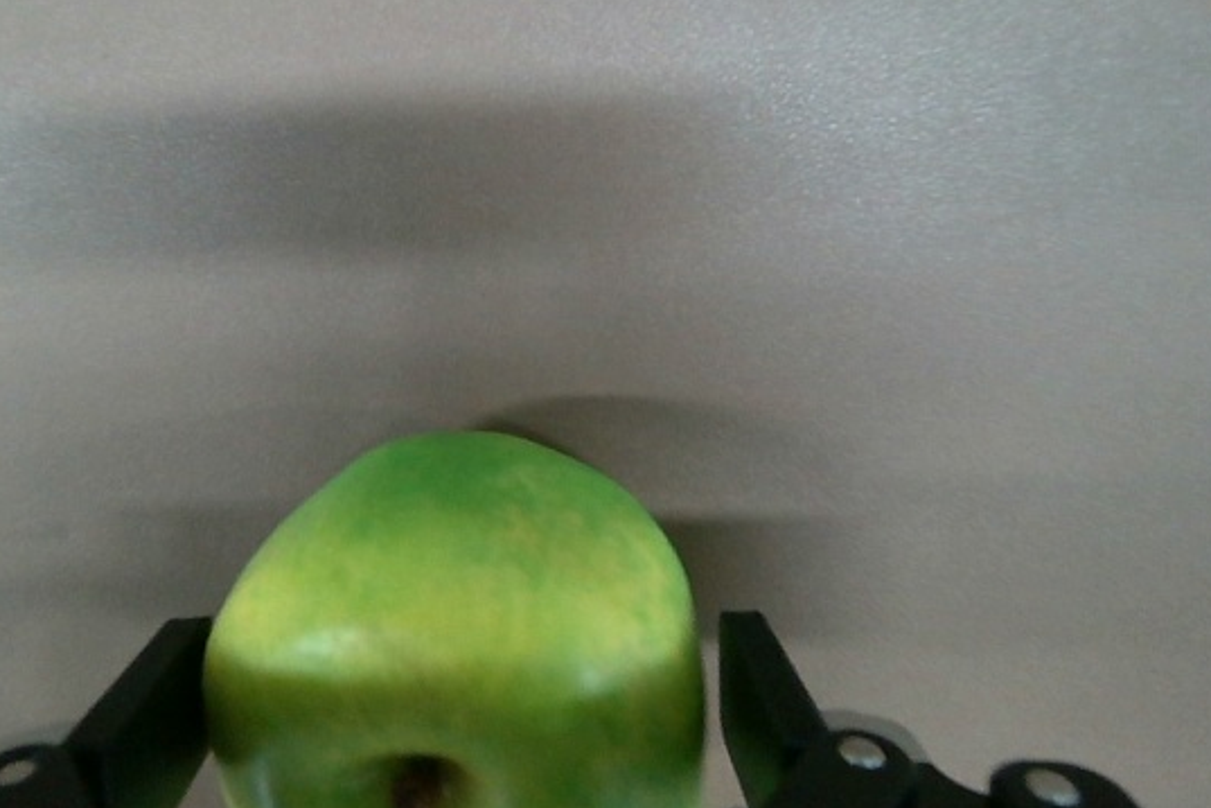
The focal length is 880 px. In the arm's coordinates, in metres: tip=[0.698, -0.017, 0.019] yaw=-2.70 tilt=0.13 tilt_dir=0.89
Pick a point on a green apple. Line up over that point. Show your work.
Green apple: at (454, 660)
Going straight down, the gripper lands at: (468, 632)
Gap right in the image ≈ 0.008 m
Gap up in the image ≈ 0.023 m, after correcting for the viewing angle (in raw pixels, the point is below the landing spot)
Image right, in the arm's axes = (cos(yaw), sin(yaw)) = (cos(-2.70), sin(-2.70)) = (-0.904, -0.427)
Image up, in the arm's axes = (-sin(yaw), cos(yaw)) = (0.427, -0.904)
Move = gap right · image right + gap up · image up = 0.008 · (-0.904, -0.427) + 0.023 · (0.427, -0.904) = (0.003, -0.024) m
Goal = tip + move = (0.698, -0.017) + (0.003, -0.024) = (0.701, -0.041) m
Length of the move = √(0.003² + (-0.024)²) = 0.024 m
Lined up before moving (within 0.02 m)? 0.024 ≥ 0.02, so no
